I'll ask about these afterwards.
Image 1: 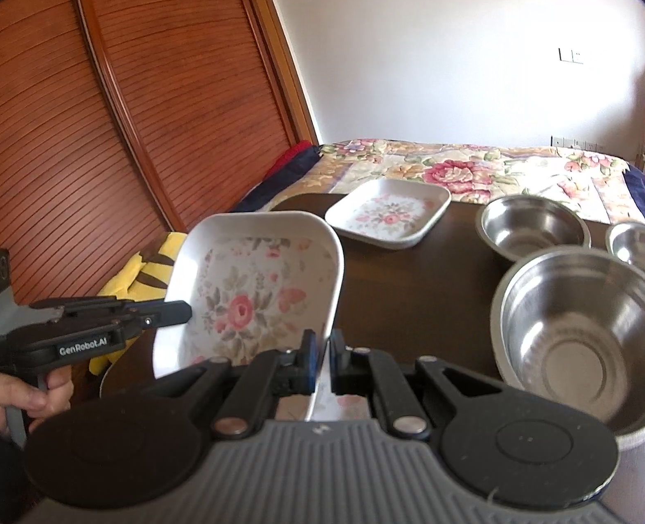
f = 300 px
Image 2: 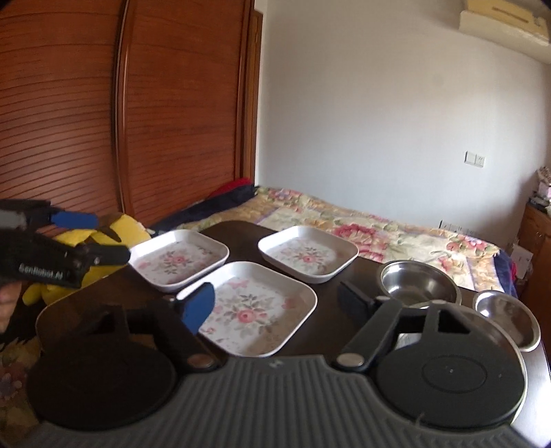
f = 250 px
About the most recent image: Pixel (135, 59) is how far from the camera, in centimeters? 63.6
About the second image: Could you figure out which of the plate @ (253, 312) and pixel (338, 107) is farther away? pixel (338, 107)
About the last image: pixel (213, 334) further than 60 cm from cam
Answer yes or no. no
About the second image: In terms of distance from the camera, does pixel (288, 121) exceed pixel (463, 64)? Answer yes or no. yes
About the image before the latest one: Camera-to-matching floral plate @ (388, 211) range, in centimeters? 41.0
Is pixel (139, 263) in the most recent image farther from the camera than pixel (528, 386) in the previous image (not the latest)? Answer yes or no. yes
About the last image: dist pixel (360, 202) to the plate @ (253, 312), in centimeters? 194.2
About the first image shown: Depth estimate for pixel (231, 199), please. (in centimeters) 106.4
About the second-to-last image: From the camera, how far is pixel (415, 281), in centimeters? 30.0
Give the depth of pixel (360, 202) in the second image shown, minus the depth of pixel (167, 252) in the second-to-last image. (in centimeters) 141.7
